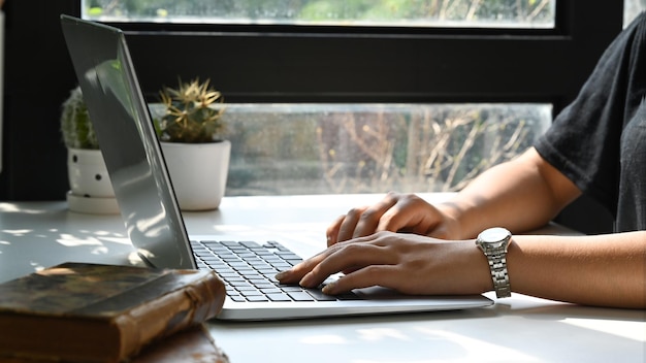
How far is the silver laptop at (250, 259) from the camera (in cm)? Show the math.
Edge pixels: (60, 16), (464, 309)
Actual size ≈ 42.5 cm
Size in pixels = √((464 − 60)² + (309 − 16)²) = 499 px
Focal length ≈ 1360 px
Depth = focal length × actual size / size in pixels = 1360 × 42.5 / 499 = 115.8 cm
